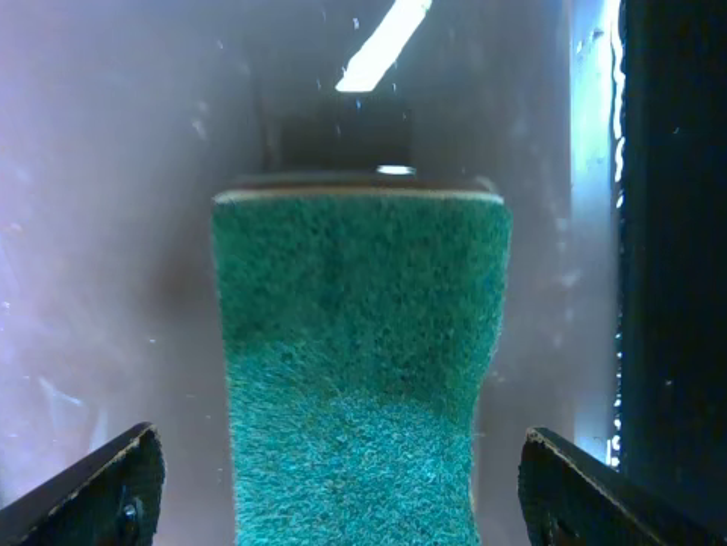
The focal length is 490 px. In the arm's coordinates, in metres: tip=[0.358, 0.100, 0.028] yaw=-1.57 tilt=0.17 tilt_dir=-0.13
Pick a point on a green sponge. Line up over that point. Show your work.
Green sponge: pixel (362, 272)
Where the gripper would land: (337, 431)
Offset right in the picture ≈ 0.005 m
Offset up in the picture ≈ 0.034 m
Picture right, in the arm's axes = (cos(yaw), sin(yaw)) = (cos(-1.57), sin(-1.57)) = (0.001, -1.000)
Picture up, in the arm's axes = (-sin(yaw), cos(yaw)) = (1.000, 0.001)
Move = offset right * picture right + offset up * picture up = 0.005 * (0.001, -1.000) + 0.034 * (1.000, 0.001) = (0.034, -0.005) m
New position = tip + move = (0.358, 0.100) + (0.034, -0.005) = (0.392, 0.095) m
Distance to move = sqrt(0.034^2 + (-0.005)^2) = 0.034 m
Lined up already (within 0.02 m)? 0.034 >= 0.02, so no
